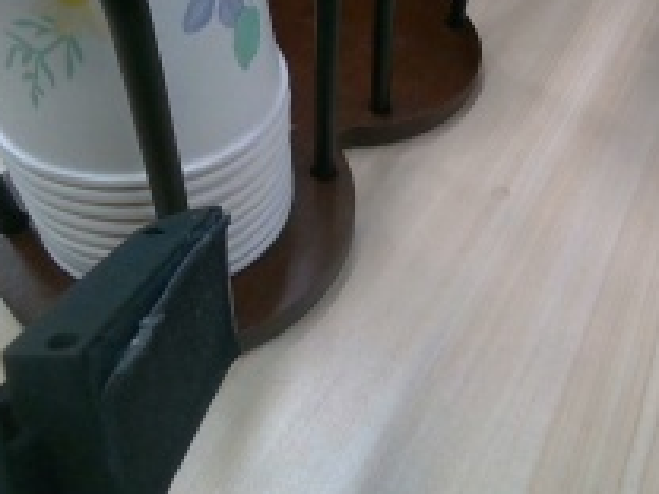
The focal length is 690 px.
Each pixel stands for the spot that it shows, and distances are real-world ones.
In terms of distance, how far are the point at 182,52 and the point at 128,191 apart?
0.04m

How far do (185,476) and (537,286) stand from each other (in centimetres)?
11.2

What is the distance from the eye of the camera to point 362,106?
24.4 centimetres

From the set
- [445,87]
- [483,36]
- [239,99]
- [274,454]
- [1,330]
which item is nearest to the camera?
[239,99]

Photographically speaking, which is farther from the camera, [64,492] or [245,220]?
[245,220]

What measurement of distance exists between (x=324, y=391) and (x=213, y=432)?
30 mm

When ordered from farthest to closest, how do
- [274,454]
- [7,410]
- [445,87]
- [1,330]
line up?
[445,87], [1,330], [274,454], [7,410]

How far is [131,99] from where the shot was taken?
0.397 ft

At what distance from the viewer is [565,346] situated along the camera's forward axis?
196 millimetres

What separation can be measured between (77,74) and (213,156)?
3.4cm

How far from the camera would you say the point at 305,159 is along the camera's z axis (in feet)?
0.74

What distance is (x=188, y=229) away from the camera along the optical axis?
0.09 metres

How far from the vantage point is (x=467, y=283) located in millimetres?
210

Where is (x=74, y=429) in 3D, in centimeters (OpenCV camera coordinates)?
(-2.3, 1.7, 6.9)

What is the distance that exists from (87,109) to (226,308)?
0.07 meters

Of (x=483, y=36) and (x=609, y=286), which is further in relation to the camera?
(x=483, y=36)

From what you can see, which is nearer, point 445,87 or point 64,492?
point 64,492

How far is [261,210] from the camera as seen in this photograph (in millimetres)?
188

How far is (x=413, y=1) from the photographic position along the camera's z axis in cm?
28.6

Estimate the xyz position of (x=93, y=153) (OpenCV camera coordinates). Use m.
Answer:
(-0.049, -0.020, 0.153)

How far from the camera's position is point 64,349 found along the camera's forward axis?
68mm

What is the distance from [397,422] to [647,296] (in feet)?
0.30

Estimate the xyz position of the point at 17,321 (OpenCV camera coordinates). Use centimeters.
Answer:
(-8.4, 2.0, 20.3)
